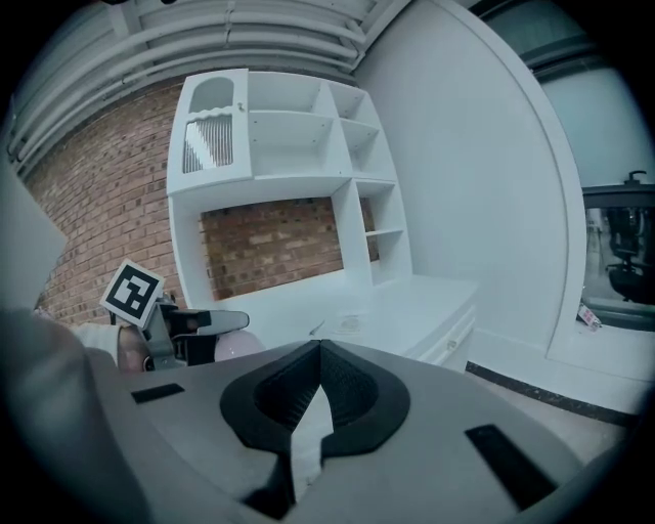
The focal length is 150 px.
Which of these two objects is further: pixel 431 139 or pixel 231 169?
pixel 431 139

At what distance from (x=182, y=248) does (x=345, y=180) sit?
69.7cm

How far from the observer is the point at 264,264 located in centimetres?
78.1

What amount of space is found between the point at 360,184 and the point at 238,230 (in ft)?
2.100

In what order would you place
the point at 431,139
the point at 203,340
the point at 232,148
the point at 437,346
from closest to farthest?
the point at 203,340
the point at 437,346
the point at 232,148
the point at 431,139

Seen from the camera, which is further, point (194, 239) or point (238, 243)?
point (238, 243)

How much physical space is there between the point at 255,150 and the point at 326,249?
67.7 cm

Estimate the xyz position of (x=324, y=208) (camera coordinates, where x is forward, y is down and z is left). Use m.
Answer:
(0.892, -0.318, 0.009)

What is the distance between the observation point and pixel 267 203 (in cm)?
76.9

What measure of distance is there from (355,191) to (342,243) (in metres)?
0.277

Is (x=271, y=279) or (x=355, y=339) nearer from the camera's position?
(x=355, y=339)

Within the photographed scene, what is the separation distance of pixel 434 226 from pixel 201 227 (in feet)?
4.187

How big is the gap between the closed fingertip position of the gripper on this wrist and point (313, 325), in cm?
37.2

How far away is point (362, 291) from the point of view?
0.667 m

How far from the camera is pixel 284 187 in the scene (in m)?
0.599

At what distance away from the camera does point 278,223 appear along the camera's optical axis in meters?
0.798

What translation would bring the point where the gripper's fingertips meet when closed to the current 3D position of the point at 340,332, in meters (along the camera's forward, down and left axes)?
(0.286, 0.136, -0.044)

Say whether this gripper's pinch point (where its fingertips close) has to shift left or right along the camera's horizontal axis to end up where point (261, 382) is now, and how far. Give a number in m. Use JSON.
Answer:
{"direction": "left", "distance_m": 0.022}

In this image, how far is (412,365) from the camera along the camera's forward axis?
0.067 meters

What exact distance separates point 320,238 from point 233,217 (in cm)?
48.7

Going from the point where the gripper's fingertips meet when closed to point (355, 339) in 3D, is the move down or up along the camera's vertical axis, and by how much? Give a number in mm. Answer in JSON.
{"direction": "down", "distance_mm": 136}

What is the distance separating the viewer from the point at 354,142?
780mm

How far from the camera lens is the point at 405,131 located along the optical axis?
2.503 feet

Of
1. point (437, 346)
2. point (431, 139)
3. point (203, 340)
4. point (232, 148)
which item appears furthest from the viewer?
point (431, 139)

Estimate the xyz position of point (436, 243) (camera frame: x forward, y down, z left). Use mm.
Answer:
(800, -110, -651)

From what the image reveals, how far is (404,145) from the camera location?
2.640 ft

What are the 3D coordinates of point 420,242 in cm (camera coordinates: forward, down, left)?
(89.7, -12.5, -59.9)
